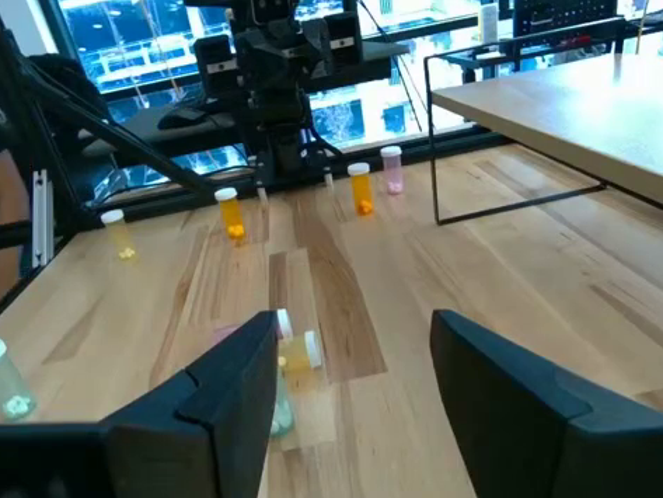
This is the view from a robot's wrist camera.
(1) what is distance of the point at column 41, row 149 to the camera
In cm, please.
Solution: The point at column 41, row 149 sits about 64.2 centimeters away.
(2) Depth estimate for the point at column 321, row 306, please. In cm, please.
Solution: The depth is 41.4 centimeters.
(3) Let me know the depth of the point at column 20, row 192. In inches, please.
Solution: About 30.4 inches.
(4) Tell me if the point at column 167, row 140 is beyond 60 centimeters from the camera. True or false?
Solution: true
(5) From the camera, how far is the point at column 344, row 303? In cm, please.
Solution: 41.0 centimeters from the camera.
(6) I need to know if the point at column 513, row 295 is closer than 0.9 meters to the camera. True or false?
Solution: true
